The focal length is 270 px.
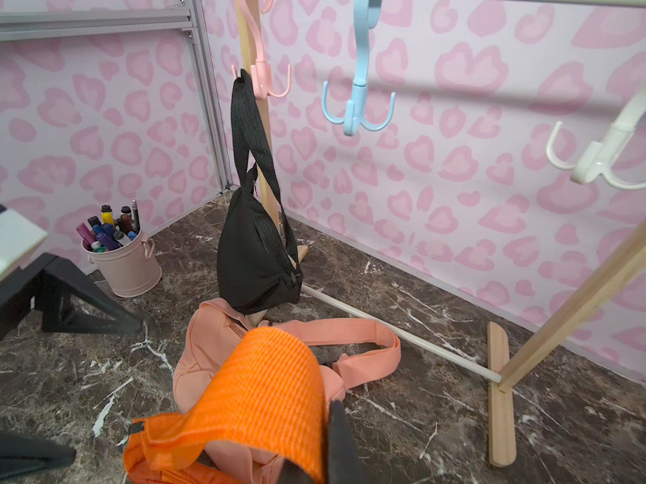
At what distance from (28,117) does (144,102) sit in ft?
0.67

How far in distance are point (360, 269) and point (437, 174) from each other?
241mm

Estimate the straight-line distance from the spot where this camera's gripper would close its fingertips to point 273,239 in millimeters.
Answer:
284

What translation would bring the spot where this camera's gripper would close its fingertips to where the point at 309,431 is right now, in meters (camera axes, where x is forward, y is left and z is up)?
(-0.026, 0.006, 0.007)

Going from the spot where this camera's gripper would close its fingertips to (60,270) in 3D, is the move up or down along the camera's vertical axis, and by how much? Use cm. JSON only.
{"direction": "up", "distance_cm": 3.1}

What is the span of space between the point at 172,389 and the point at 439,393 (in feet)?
1.38

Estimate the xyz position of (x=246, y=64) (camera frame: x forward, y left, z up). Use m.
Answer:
(0.309, 0.087, 0.189)

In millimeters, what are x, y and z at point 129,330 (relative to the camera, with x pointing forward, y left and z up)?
(234, 170, -73)

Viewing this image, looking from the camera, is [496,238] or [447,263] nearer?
[496,238]

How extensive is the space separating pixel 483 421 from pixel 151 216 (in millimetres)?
833

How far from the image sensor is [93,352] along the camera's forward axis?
44.8 centimetres

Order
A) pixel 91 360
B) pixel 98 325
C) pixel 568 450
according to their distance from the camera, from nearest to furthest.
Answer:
pixel 98 325 < pixel 568 450 < pixel 91 360

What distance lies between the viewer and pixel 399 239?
2.094ft

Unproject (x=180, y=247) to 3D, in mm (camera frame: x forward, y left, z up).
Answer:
(635, 338, -12)

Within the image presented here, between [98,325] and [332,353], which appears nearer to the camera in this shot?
[98,325]

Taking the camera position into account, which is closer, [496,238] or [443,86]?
[443,86]

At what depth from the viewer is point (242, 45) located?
29.9 centimetres

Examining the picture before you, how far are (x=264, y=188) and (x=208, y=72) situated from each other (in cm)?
46.4

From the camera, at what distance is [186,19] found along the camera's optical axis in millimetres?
593

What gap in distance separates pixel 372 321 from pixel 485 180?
0.30 m

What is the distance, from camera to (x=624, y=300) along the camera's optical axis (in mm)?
457

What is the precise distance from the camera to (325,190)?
684 millimetres

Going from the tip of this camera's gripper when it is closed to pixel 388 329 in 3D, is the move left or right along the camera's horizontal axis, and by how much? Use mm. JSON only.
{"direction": "right", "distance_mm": 106}

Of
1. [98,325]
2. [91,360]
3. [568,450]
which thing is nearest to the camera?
[98,325]

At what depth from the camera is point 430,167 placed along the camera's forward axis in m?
0.52

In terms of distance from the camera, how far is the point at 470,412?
420mm

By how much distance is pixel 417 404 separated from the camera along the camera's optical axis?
0.42 meters
